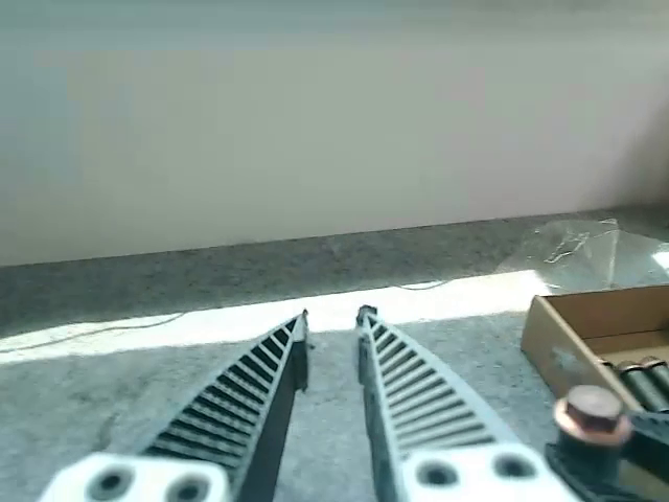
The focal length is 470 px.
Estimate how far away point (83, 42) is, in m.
0.38
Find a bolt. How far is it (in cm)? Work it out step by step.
Position in the image: (593, 407)
Edges: (592, 431), (596, 385)
Size in the image = √((596 - 592)² + (431 - 385)²) = 46 px
True size ≈ 1.4 cm
Depth = focal length × true size / size in the image = 470 × 1.4 / 46 = 14.3 cm
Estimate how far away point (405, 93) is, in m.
0.46
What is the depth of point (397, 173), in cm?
50.0
